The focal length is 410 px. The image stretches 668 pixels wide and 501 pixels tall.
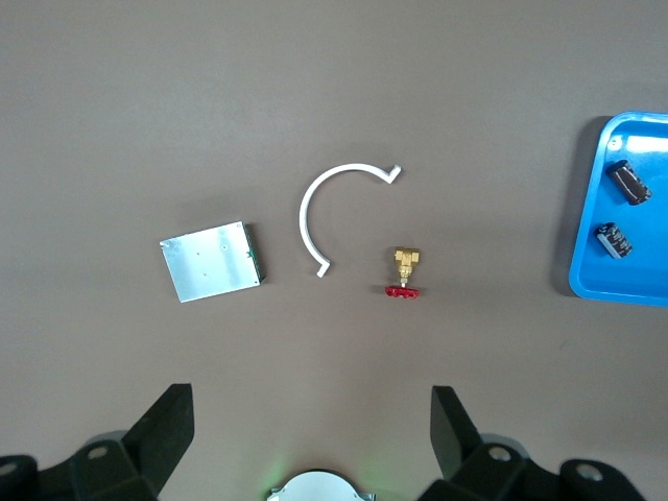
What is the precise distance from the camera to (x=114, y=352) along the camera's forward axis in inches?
26.87

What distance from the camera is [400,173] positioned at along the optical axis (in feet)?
1.954

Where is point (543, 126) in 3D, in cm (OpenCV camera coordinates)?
(29.3, -18.2, 57.1)

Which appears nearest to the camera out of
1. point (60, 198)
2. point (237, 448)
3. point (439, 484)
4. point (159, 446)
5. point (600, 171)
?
point (439, 484)

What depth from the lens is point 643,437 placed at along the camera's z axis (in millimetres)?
669

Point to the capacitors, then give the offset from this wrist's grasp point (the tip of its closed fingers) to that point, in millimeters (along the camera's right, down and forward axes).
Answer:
[629,181], offset (417, -165, 393)

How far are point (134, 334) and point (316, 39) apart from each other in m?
0.547

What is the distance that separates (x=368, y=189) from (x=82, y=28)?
46.9 cm

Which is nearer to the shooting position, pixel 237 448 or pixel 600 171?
pixel 600 171

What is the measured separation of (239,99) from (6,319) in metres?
0.543

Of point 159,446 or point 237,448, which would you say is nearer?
point 159,446

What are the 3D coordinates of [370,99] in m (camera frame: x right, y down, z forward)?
(0.046, -0.221, 0.575)

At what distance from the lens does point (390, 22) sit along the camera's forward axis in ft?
1.808

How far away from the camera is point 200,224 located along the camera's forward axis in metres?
0.627

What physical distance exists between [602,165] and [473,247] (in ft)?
0.664

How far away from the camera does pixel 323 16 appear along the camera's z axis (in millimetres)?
554

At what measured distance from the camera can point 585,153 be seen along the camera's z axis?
577 millimetres

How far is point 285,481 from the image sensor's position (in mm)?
724
